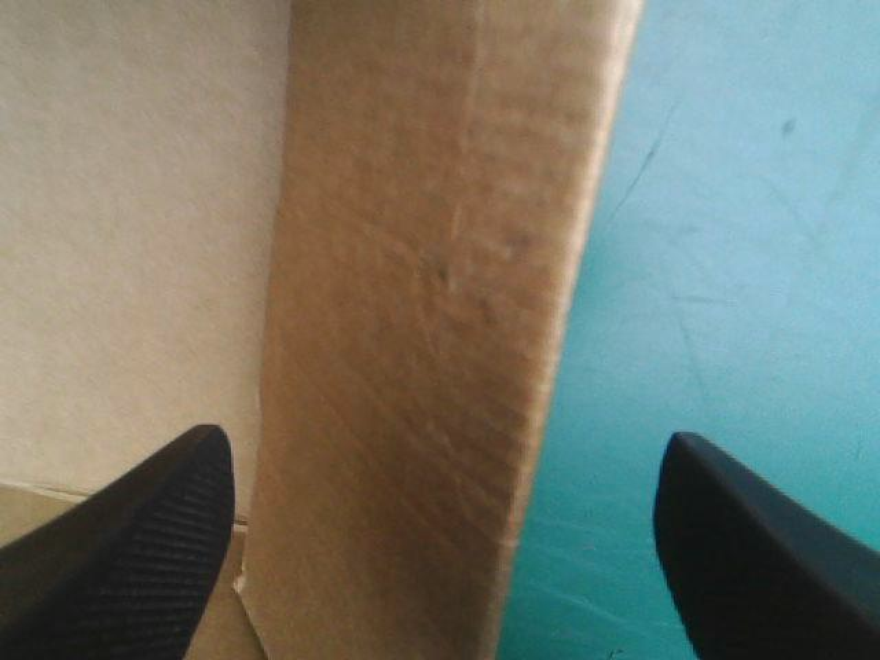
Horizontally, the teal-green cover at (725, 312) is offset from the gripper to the right.
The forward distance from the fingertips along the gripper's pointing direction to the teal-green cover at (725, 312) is 3.3 in.
